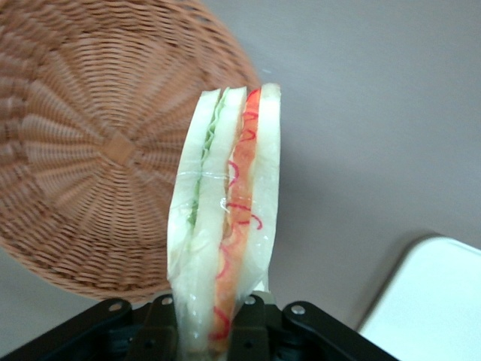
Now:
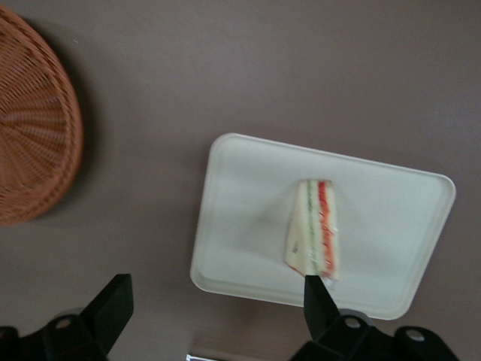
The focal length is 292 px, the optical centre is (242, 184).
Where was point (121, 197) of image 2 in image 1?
hidden
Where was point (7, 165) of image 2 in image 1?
[126, 216]
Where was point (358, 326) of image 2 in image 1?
on the gripper
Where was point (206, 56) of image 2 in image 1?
[445, 129]
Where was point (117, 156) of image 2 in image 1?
hidden
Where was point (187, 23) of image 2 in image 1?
[436, 79]
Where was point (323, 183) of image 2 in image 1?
out of view
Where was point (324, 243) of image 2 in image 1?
out of view
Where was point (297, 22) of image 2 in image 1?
out of view
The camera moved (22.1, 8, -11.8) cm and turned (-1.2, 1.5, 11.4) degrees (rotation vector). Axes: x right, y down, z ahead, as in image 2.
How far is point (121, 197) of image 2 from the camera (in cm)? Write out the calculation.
In image 1: hidden, so can't triangulate
Estimated depth: about 45.1 cm
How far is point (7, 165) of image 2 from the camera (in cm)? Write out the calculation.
In image 1: (126, 216)
Lens distortion: small
Without the rotation = (126, 216) rotated by (1.2, -1.5, -11.4) degrees = (126, 233)
Disparity in x = 126 - 7 = 119 px
Pixels from centre = 126 - 242 = -116 px
Depth = (focal length * move right - pixels from centre * move ahead) / disparity = (292 * 22.1 - (-116) * (-11.8)) / 119 = (6453.2 - 1368.8) / 119 = 5084.4 / 119 = 42.7 cm
